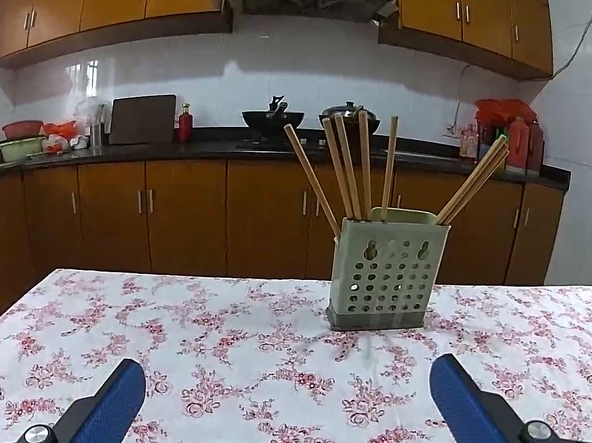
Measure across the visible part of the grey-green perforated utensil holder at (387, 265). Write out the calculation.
Physical span ≈ 15.6 cm
Edge pixels: (380, 329), (396, 209)
Span in pixels = √((396 − 380)² + (329 − 209)²) = 121 px
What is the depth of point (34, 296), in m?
0.43
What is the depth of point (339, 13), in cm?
159.1
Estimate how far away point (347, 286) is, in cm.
40.4
